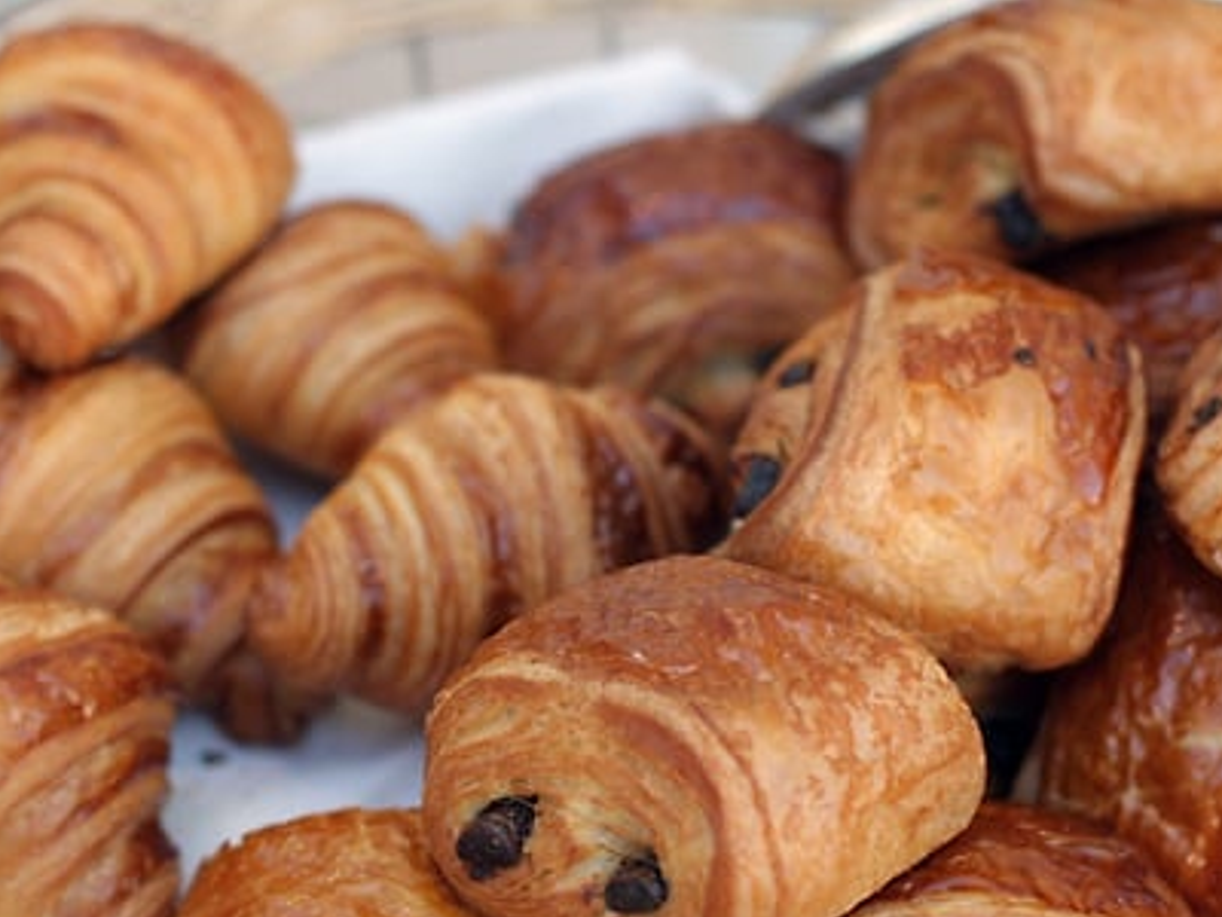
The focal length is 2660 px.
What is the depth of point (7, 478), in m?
0.52
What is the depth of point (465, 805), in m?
0.42
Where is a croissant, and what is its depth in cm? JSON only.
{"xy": [691, 762], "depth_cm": 39.1}
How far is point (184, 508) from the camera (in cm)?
53.4
